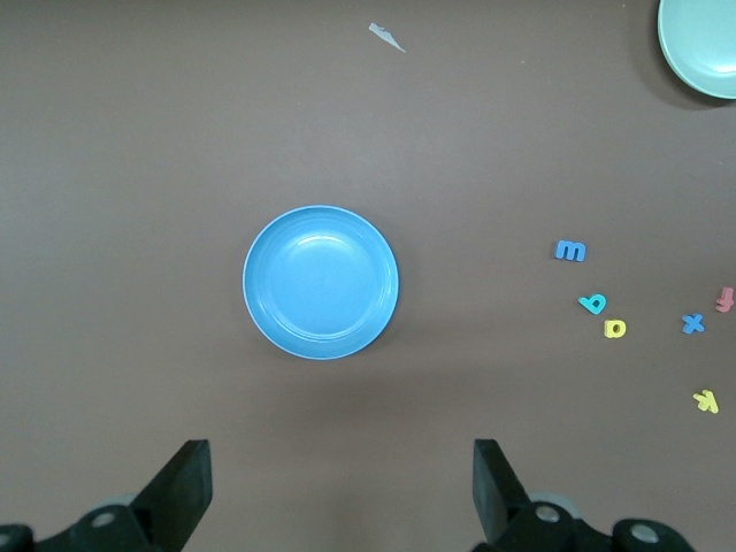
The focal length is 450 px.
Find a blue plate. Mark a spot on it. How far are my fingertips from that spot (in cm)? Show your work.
Where the fingertips would meet: pixel (343, 449), depth ≈ 16.4 cm
Blue plate: pixel (320, 273), depth ≈ 58.4 cm
Ahead = object depth - fingertip depth = 58.4 - 16.4 = 42.0 cm
Right of the fingertips ≈ -5.7 cm
Down from the fingertips ≈ -7.3 cm
Straight-line distance = sqrt(ahead^2 + right^2 + down^2) = sqrt(42.0^2 + (-5.7)^2 + (-7.3)^2) = 43.0 cm
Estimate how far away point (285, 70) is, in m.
0.562
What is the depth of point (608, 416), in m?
0.610
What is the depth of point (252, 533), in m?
0.636
